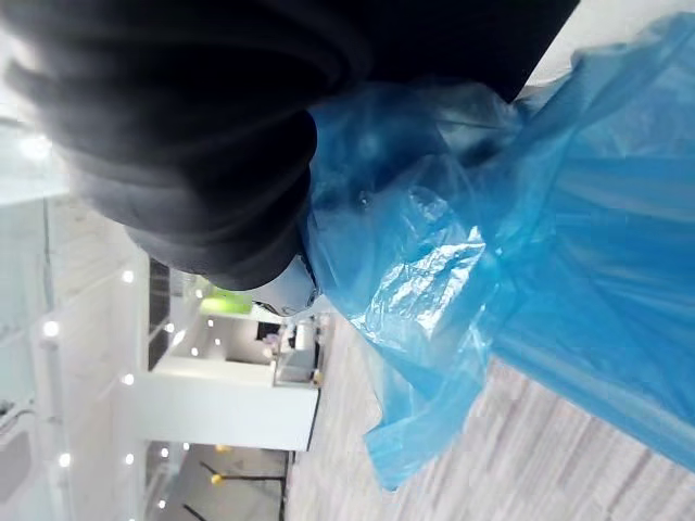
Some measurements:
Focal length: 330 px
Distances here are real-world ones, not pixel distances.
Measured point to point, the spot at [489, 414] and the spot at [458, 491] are 29 centimetres apart.
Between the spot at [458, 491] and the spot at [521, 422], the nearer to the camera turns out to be the spot at [521, 422].
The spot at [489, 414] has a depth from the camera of 103 centimetres.
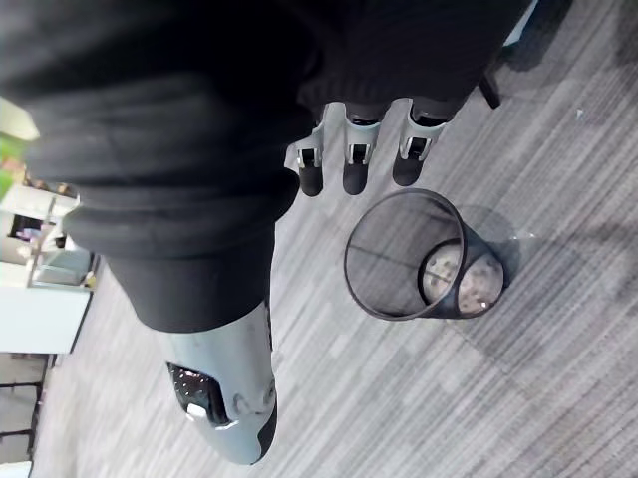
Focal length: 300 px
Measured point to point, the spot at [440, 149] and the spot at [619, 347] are 53 centimetres apart.
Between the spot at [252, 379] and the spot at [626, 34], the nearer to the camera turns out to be the spot at [252, 379].
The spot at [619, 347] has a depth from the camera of 45 centimetres.
